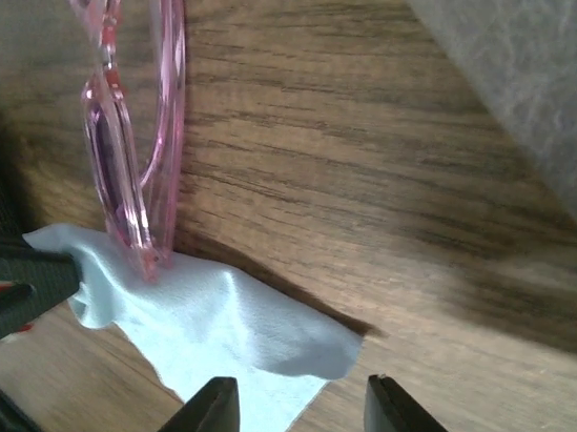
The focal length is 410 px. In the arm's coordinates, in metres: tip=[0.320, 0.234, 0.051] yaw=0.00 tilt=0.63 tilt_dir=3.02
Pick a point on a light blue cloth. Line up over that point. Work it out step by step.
Light blue cloth: at (207, 323)
Spot straight below the gripper: (376, 329)
Error right in the image ~ -0.066 m
Error up in the image ~ -0.017 m
Image right, in the arm's axes = (cos(yaw), sin(yaw)) = (cos(0.00), sin(0.00)) = (1.000, 0.000)
Image up, in the arm's axes = (-sin(yaw), cos(yaw)) = (0.000, 1.000)
Move = error right * image right + error up * image up = -0.066 * (1.000, 0.000) + (-0.017) * (0.000, 1.000) = (-0.066, -0.017) m
Target = tip + move = (0.320, 0.234) + (-0.066, -0.017) = (0.254, 0.217) m
Length of the move = sqrt((-0.066)**2 + (-0.017)**2) = 0.068 m
Lined up before the move (within 0.02 m)? 0.068 >= 0.02, so no
